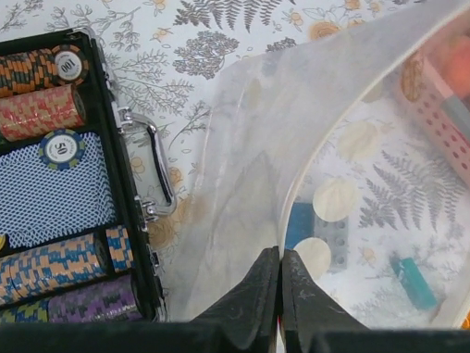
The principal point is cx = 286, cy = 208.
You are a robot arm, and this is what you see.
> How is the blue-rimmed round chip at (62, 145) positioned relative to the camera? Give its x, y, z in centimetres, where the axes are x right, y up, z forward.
(-20.5, 5.7, 36.2)
